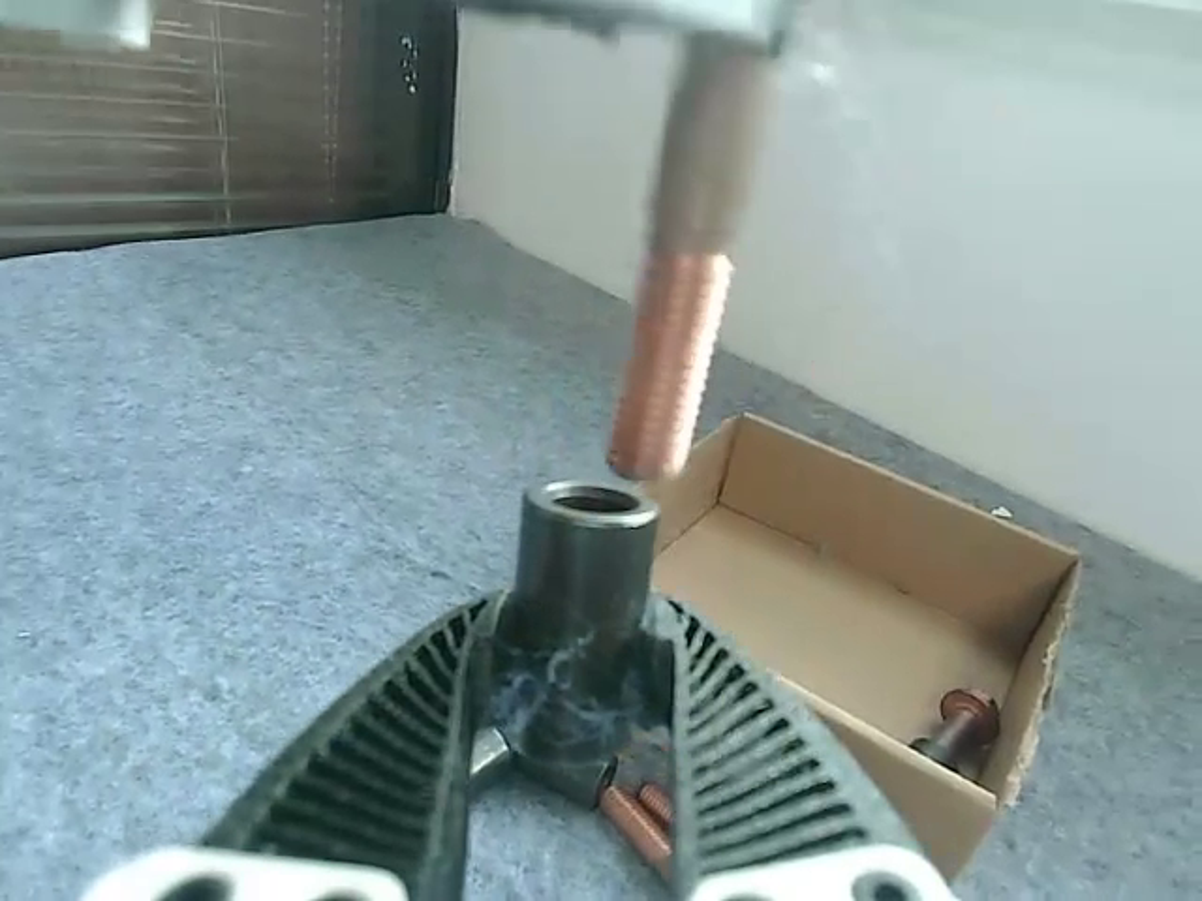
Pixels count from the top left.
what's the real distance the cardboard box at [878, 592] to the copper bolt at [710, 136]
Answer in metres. 0.317 m
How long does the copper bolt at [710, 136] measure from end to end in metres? 0.048 m
